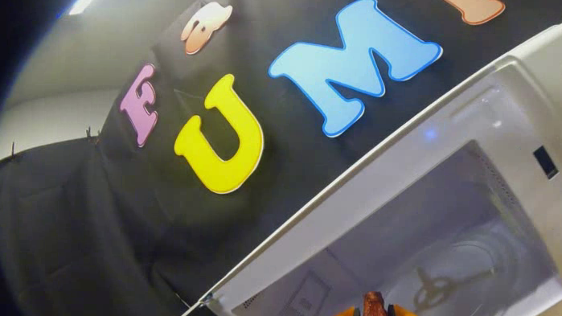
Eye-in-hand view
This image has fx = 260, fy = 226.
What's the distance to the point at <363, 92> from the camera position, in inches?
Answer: 21
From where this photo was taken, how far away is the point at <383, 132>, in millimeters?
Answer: 509
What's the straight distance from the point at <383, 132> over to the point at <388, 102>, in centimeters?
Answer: 7
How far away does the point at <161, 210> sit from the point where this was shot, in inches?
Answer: 33
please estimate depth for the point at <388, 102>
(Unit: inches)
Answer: 20
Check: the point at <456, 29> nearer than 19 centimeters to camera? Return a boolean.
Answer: False
